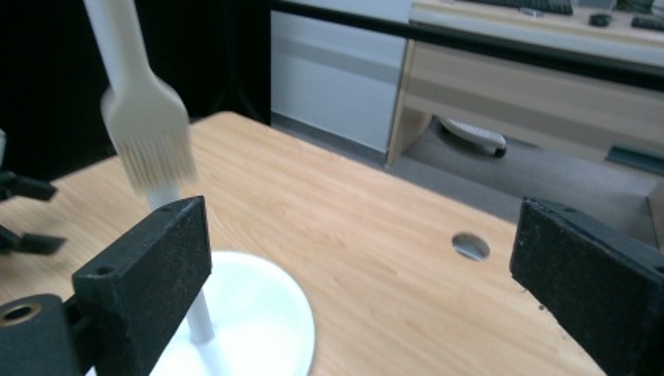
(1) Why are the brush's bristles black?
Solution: They aren't black; the bristles are a pale, whitish colour.
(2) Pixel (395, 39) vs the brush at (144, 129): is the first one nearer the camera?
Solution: no
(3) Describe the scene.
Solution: A white brush stands upright over a light wooden table, next to a round white base or plate. Black gripper jaws show at the left and right edges. Behind the table are a dark area, a grey floor and another desk with dark items on top.
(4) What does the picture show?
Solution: A gripper's view of a wooden table with a white brush and a round white object on it, in what looks like an office.
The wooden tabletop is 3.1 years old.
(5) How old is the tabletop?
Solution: The tabletop is 3.1 years old.
